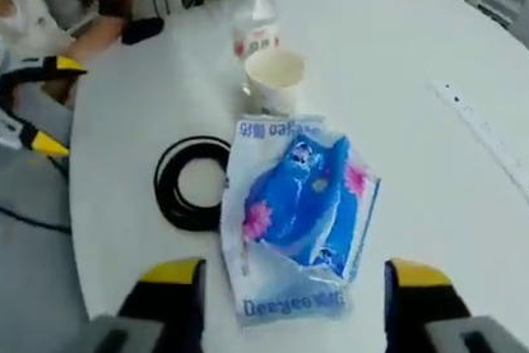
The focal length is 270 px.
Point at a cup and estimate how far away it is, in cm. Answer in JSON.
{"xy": [275, 70], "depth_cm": 28.5}
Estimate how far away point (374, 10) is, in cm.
56.3
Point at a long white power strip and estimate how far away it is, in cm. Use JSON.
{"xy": [519, 173], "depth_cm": 30.5}
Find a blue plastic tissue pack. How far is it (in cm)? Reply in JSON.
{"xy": [301, 189], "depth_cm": 25.7}
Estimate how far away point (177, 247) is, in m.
0.242
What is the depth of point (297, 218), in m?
0.232
